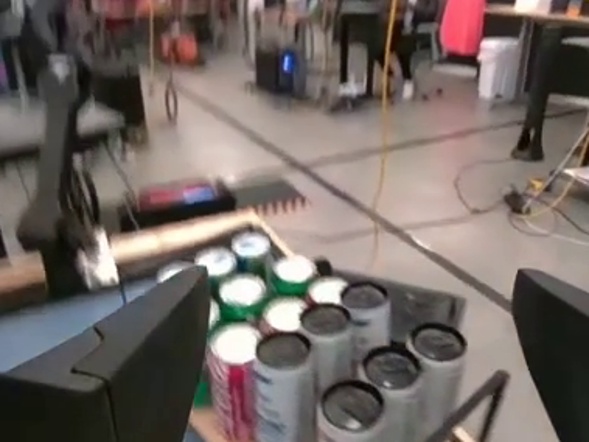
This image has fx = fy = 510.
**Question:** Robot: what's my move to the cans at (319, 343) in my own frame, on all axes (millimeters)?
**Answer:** left: 12 millimeters, then down: 243 millimeters, then forward: 318 millimeters

